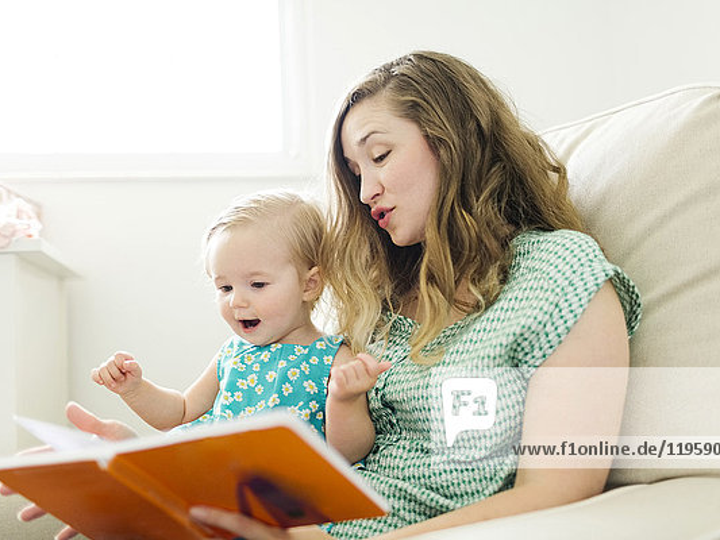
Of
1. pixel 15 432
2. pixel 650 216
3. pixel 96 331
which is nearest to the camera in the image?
pixel 650 216

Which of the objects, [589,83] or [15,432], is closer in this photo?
[15,432]

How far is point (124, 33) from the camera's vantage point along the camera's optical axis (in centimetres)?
222

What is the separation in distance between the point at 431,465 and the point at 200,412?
0.45m

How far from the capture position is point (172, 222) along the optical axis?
6.98ft

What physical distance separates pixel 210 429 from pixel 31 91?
185 centimetres

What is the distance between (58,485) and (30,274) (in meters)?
1.05

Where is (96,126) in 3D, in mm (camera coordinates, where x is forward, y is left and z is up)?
(2206, 683, 373)

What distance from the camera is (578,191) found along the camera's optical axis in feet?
3.69

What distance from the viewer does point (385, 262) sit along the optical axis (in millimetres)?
1239

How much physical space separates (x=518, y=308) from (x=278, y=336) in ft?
1.31

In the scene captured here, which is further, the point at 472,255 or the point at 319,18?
the point at 319,18

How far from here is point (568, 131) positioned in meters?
1.26

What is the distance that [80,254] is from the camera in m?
2.08

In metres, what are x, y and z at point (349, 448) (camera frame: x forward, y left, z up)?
(1.06, 0.01, -0.22)

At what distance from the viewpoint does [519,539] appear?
65 centimetres

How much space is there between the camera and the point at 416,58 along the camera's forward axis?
1165mm

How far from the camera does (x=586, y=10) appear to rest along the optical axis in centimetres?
233

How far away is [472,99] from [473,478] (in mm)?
490

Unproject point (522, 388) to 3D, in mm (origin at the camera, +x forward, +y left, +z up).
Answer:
(911, -172, -126)

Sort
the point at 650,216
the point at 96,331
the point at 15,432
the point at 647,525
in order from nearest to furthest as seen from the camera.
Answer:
the point at 647,525 < the point at 650,216 < the point at 15,432 < the point at 96,331

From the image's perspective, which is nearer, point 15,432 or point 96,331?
point 15,432

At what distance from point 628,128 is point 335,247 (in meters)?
0.43
